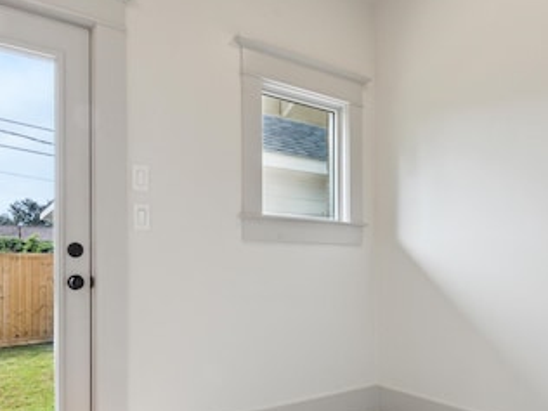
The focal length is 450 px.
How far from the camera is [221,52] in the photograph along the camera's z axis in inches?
97.2

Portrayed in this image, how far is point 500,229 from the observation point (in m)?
2.36

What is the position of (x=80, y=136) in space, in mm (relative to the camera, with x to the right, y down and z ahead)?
(-842, -289, 2004)

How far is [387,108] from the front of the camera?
305 centimetres

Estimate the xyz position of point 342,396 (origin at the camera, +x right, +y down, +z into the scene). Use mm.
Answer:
(425, 1193, 2692)

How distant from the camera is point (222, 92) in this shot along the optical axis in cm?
245

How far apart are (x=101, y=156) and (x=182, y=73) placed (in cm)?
61

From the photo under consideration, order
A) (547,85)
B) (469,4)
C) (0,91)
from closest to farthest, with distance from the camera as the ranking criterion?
(0,91) → (547,85) → (469,4)

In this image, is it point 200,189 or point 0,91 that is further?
point 200,189

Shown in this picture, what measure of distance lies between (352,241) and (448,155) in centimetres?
75

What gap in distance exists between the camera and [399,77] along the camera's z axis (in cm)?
299

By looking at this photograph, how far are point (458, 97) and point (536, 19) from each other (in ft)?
1.58

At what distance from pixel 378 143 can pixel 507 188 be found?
3.06 feet

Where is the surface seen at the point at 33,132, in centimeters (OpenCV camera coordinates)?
(-101, -29, 193)

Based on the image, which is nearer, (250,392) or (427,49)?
(250,392)

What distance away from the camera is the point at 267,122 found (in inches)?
107

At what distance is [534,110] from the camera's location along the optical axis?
7.52 ft

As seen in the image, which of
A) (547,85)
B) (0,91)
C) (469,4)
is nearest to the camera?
(0,91)

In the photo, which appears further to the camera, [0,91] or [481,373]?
[481,373]

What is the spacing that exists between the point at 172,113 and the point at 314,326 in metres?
1.44

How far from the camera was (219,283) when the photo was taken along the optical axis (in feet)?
7.58

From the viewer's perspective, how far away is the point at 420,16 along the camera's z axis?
2.92 meters

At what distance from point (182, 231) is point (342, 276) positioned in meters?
1.12
